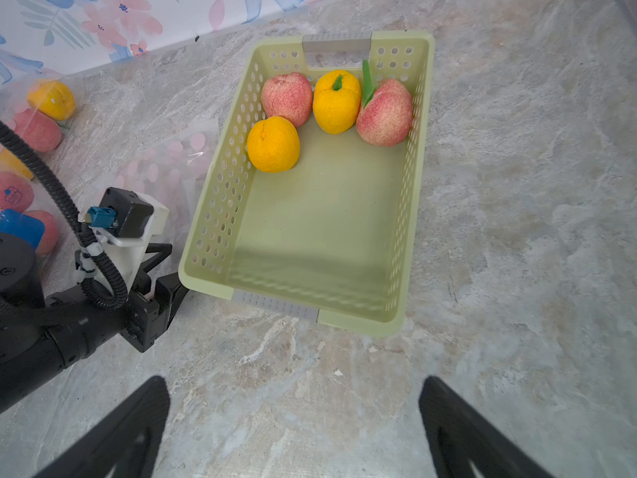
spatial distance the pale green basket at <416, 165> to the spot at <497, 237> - 13.4 cm.
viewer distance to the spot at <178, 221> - 37.3 cm.
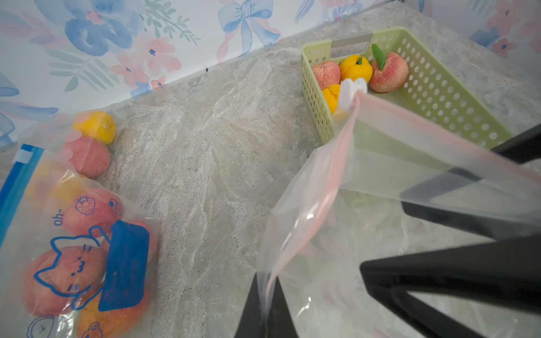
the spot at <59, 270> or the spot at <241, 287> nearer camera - The spot at <59, 270>.
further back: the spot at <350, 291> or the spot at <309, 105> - The spot at <309, 105>.
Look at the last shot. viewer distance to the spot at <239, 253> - 27.7 cm.
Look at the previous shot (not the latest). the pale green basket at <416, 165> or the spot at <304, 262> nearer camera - The pale green basket at <416, 165>.
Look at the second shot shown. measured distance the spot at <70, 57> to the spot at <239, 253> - 48.7 cm.
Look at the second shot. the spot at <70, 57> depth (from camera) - 37.6 cm.
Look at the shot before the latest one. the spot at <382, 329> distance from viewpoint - 21.9 cm.
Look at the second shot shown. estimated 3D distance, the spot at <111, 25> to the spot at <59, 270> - 41.6 cm.
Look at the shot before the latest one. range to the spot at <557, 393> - 26.5 cm.
